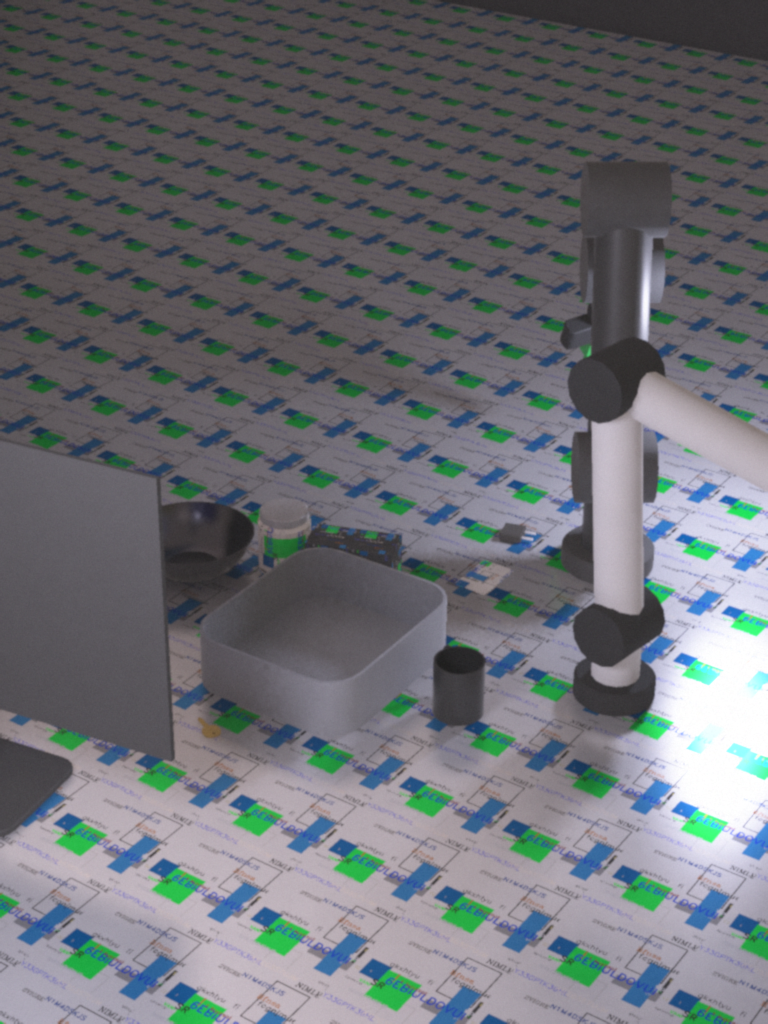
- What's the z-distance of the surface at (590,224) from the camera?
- 2.73 meters
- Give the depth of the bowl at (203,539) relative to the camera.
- 2.99 meters
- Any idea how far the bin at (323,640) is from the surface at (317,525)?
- 0.22 meters
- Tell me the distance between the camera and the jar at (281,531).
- 2.87 meters
